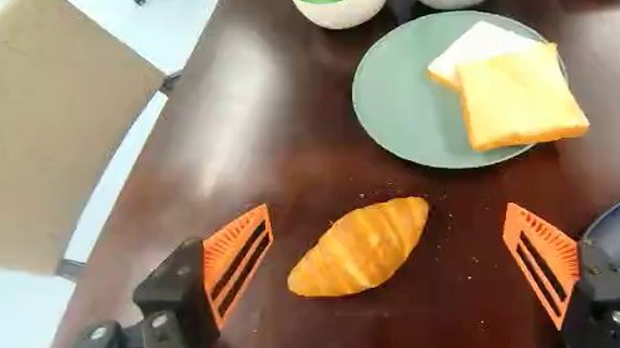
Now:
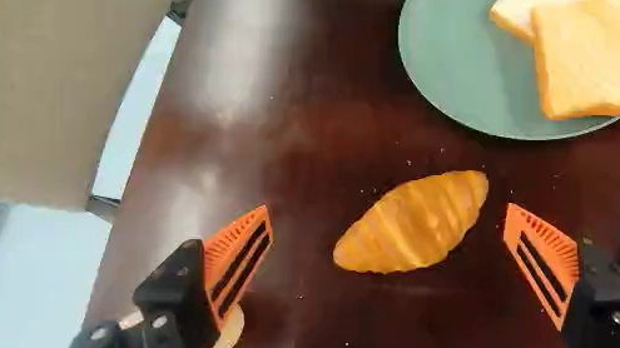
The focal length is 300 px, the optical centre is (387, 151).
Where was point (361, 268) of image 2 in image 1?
[313, 293]
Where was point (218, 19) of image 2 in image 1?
[202, 87]
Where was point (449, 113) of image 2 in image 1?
[394, 151]
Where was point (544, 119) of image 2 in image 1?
[472, 151]
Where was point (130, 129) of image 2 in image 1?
[112, 200]
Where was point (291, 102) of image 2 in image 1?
[260, 151]
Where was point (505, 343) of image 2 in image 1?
out of view
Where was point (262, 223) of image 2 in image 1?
on the gripper
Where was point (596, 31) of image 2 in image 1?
[504, 80]
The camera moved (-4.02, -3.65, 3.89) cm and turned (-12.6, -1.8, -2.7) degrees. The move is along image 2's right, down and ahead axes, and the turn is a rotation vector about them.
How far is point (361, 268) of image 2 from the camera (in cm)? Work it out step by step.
Same point in image 1: (313, 293)
Lens distortion: small
Corrected for the turn = (313, 293) rotated by (12.6, 1.8, 2.7) degrees = (323, 215)
Shift in y = 215 - 268 = -53 px
Pixels from centre = 215 - 151 = 64 px
Depth = (focal length * move down - pixels from centre * move ahead) / shift = (300 * (-3.65) - 64 * 3.89) / (-53) = (-1095 - 248.96) / (-53) = -1343.96 / (-53) = 25.4 cm
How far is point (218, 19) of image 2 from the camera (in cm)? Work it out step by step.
Same point in image 1: (202, 87)
Lens distortion: small
Corrected for the turn = (202, 87) rotated by (12.6, 1.8, 2.7) degrees = (206, 6)
Shift in y = 6 - 19 = -13 px
Pixels from centre = 6 - 151 = -145 px
Depth = (focal length * move down - pixels from centre * move ahead) / shift = (300 * (-3.65) - (-145) * 3.89) / (-13) = (-1095 - (-564.05)) / (-13) = -530.95 / (-13) = 40.8 cm
